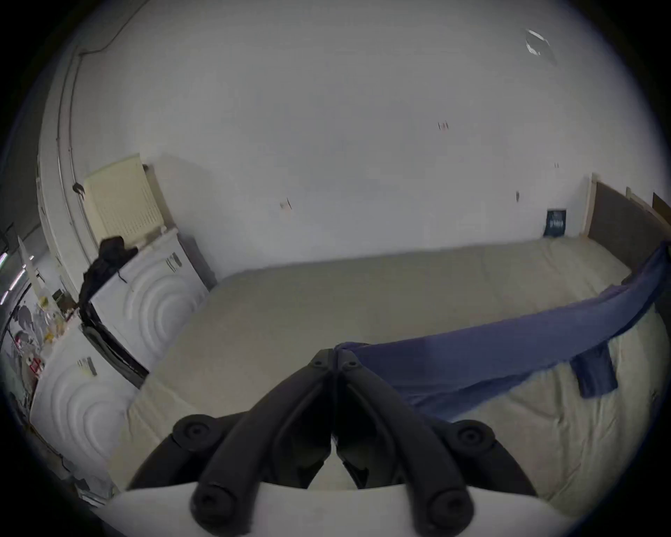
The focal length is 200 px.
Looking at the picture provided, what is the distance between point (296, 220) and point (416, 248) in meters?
0.50

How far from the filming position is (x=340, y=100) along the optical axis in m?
0.50

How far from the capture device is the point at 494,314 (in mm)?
378

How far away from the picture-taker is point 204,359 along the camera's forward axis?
46.9 centimetres

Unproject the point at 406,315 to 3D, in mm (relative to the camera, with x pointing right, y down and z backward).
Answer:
(175, 114, -468)

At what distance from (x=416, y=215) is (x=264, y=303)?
0.64 meters

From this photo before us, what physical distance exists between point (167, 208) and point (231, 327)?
0.85m

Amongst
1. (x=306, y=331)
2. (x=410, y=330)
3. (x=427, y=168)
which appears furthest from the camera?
(x=427, y=168)

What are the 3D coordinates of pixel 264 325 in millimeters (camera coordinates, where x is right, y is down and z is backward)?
(-215, 168, -553)

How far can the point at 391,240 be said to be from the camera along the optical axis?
0.76 m

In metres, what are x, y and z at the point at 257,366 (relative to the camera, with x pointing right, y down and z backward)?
(-0.195, 0.240, -0.430)

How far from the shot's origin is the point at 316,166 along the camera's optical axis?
648mm

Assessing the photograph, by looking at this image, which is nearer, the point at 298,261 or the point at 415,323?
the point at 415,323

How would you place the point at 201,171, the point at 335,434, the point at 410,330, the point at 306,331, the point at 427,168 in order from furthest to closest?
the point at 201,171
the point at 427,168
the point at 306,331
the point at 410,330
the point at 335,434

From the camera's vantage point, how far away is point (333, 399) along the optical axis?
8.5 cm

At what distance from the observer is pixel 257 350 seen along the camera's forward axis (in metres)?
0.47

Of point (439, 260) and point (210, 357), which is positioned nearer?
point (210, 357)

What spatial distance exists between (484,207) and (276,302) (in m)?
0.86

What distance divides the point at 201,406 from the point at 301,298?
1.436 ft

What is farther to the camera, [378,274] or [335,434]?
[378,274]

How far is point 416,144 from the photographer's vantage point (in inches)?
21.57

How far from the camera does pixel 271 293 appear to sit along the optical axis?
69.2 centimetres

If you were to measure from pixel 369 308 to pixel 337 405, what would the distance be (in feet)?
1.47
